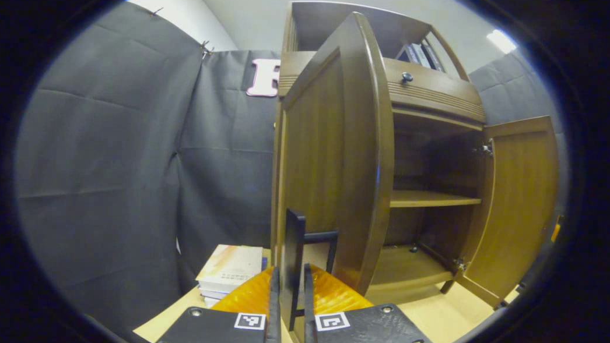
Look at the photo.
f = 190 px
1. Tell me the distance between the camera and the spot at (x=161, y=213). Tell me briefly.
Roughly 69.1 centimetres.
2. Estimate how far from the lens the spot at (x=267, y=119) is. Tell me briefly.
Around 106.1 centimetres.
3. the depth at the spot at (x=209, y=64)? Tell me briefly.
It's about 100.9 centimetres away.
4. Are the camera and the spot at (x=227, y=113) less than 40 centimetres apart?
no
